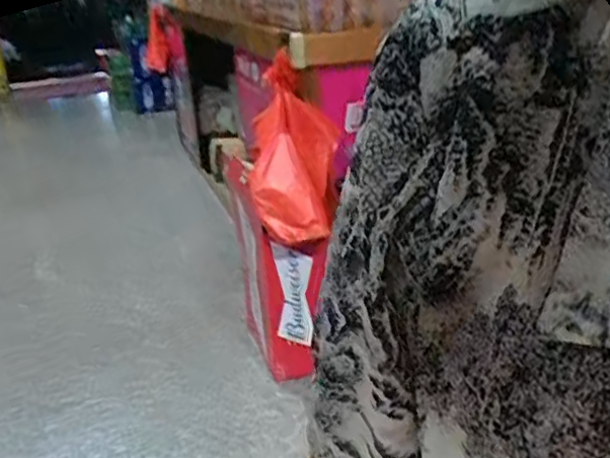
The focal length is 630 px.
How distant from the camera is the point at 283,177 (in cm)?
105.7

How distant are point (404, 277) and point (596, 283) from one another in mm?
80

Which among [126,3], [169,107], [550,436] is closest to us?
[550,436]

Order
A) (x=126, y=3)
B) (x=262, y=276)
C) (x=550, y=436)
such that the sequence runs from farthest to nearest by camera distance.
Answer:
(x=126, y=3) → (x=262, y=276) → (x=550, y=436)

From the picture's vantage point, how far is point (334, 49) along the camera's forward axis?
1071 mm

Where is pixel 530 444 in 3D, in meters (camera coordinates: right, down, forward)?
(0.076, 0.072, 0.213)

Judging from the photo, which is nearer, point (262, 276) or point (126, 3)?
point (262, 276)

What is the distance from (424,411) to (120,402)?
40.53 inches

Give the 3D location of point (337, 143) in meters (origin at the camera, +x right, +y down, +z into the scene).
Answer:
(0.057, -0.149, 1.099)

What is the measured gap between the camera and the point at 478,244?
9.02 inches

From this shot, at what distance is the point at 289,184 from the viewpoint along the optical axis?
1.05 m

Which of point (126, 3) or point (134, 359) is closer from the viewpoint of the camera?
point (134, 359)

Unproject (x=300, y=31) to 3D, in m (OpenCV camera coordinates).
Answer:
(-0.008, -0.325, 1.044)

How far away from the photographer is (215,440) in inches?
43.56

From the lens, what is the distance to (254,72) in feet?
4.09

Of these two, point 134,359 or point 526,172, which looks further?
point 134,359

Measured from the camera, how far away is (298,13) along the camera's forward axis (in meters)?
1.04

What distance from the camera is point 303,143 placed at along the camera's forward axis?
1066 millimetres

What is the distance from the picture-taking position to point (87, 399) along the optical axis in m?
1.18

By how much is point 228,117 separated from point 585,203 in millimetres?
1707

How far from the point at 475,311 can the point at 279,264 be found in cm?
84.9

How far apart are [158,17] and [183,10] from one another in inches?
3.11

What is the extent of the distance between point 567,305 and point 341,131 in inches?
36.64
